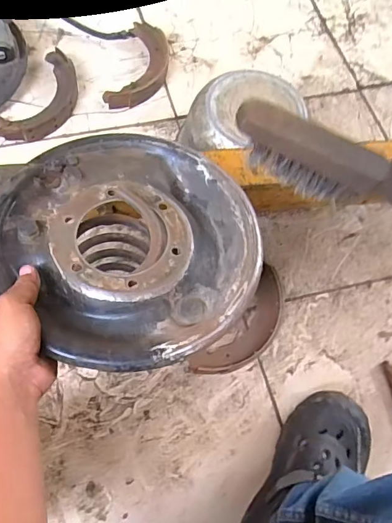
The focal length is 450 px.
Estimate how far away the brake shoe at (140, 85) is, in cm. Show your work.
Edge pixels: (147, 23), (111, 109)
Real size parallel to the image plane ≈ 19.0 cm
Size in pixels = √((147 - 111)² + (109 - 23)²) = 93 px
Distance from the camera = focal length · real size / size in pixels = 450 · 19.0 / 93 = 91.9 cm
